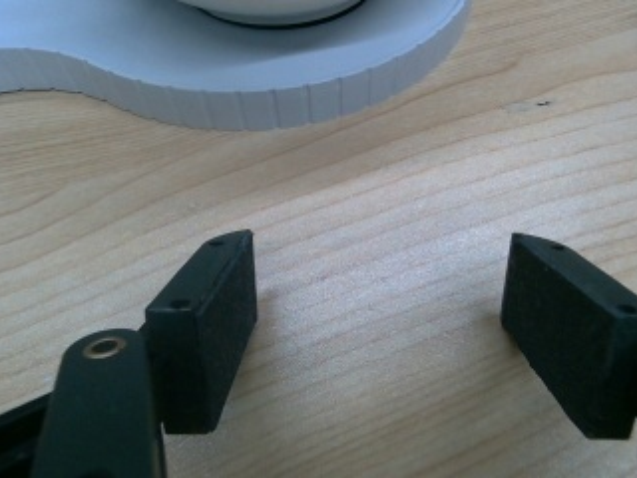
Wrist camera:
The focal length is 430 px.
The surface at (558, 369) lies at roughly 74 mm from the camera.
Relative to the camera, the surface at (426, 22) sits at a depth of 144 mm.
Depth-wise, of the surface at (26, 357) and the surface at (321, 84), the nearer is the surface at (26, 357).
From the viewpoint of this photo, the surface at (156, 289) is 113 mm away.
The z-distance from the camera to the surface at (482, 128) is 136 mm.
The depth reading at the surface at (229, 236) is 91 mm.
